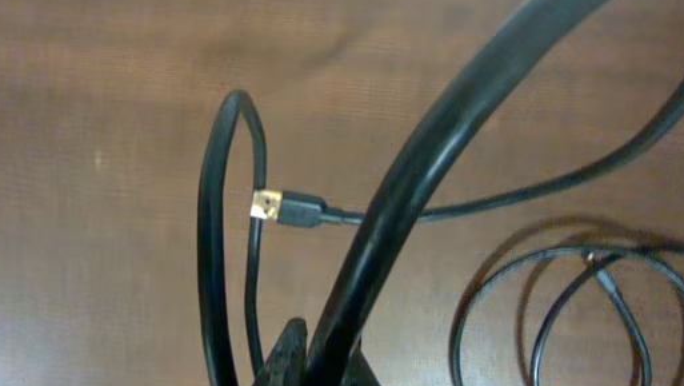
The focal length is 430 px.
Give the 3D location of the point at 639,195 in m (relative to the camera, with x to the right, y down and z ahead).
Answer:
(0.215, 0.002, 0.322)

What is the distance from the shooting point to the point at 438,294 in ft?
1.033

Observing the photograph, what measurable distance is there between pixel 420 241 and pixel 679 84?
212 millimetres

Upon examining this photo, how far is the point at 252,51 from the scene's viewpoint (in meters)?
0.307

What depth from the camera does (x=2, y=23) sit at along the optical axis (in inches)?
11.74

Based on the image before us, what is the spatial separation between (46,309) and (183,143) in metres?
0.155

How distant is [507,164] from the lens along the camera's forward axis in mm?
317

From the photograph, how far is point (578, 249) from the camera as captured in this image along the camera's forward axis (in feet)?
1.039

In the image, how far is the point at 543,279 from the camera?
31.8cm

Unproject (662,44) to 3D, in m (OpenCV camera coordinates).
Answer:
(0.232, -0.108, 0.322)

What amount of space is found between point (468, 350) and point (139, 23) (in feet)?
1.096

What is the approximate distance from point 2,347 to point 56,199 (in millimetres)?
114

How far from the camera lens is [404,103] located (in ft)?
1.026

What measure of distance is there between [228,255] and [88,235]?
0.335 feet

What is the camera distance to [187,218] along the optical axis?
306 mm

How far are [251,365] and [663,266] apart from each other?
0.982 feet

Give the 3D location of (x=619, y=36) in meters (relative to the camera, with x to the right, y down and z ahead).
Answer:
(0.201, -0.113, 0.320)

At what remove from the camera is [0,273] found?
299mm
